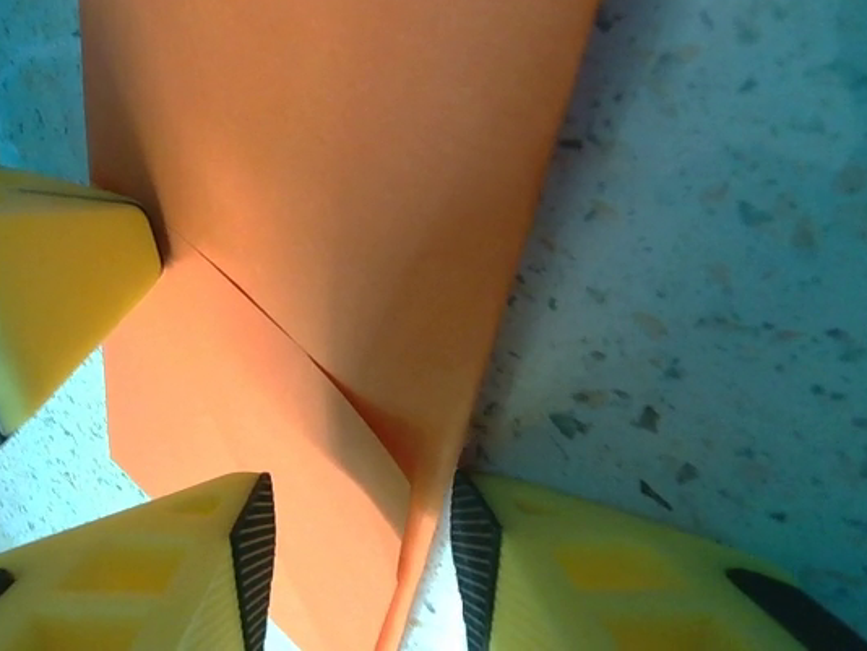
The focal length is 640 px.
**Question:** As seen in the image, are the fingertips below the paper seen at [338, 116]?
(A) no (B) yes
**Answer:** (B)

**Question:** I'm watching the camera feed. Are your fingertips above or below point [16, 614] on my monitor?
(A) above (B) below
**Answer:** (A)

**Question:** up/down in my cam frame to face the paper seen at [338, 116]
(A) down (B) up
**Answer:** (B)

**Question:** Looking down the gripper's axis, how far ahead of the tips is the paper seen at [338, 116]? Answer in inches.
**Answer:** 0.5 inches

